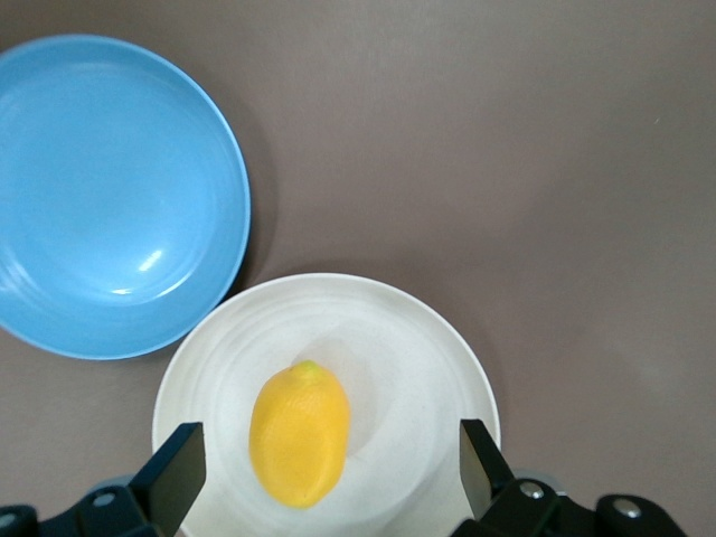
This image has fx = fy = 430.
**Give the along-axis distance from the fingertip plane to the plate at <420, 346>. I need it in cm. Leave out the unit.**
12.8

**Looking at the gripper, is the plate at <420, 346> off to its left or its right?**
right

**how much left or right till im lined up with the lemon at <298, 434>
I need it in cm.**
left: 2.3

**Determine the vertical component, in the gripper camera image, of the lemon at <298, 434>'s offset from the gripper's pointing line. I need it in cm.**
down: 3.9

**What's the distance from my viewpoint to the lemon at <298, 434>? I need it in cm. Leave out the unit.**
23.7

